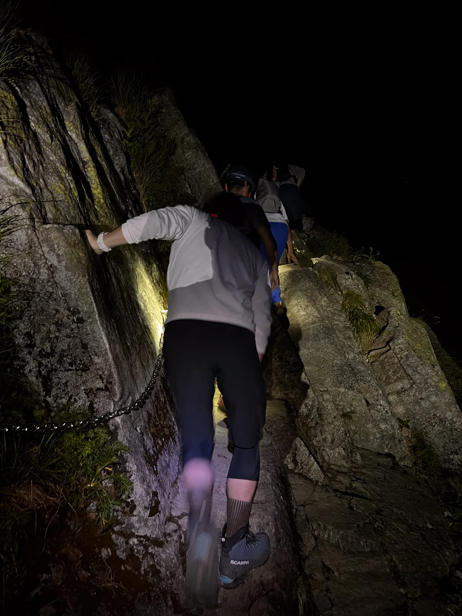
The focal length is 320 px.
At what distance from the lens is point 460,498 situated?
4.11 m

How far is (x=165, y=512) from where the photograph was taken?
6.65 ft

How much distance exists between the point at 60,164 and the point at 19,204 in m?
0.55

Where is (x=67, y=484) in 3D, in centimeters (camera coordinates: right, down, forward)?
(-85, 91, 166)

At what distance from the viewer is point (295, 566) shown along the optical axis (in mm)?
2275

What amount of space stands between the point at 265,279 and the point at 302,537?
2145 millimetres

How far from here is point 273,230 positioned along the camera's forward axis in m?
4.82

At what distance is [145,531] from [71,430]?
2.39ft

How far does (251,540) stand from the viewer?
1984 millimetres

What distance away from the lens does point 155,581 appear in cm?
173

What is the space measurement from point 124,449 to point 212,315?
929 mm

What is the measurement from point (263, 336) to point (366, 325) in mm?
3966

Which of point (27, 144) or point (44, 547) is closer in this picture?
point (44, 547)

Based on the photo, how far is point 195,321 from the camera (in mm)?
1873

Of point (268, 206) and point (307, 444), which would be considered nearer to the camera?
point (307, 444)

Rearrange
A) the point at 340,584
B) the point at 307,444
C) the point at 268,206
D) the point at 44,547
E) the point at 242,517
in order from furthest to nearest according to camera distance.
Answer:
the point at 268,206
the point at 307,444
the point at 340,584
the point at 242,517
the point at 44,547

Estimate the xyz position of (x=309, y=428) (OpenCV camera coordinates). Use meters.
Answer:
(0.98, 1.52, 4.04)

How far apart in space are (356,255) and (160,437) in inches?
269

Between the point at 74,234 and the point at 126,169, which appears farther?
the point at 126,169

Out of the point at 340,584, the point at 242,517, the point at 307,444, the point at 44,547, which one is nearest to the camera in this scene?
the point at 44,547

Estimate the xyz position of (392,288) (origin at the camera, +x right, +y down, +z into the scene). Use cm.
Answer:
(335, -41, 668)

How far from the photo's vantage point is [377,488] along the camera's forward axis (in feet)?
11.8

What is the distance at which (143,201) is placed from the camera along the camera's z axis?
4098 mm
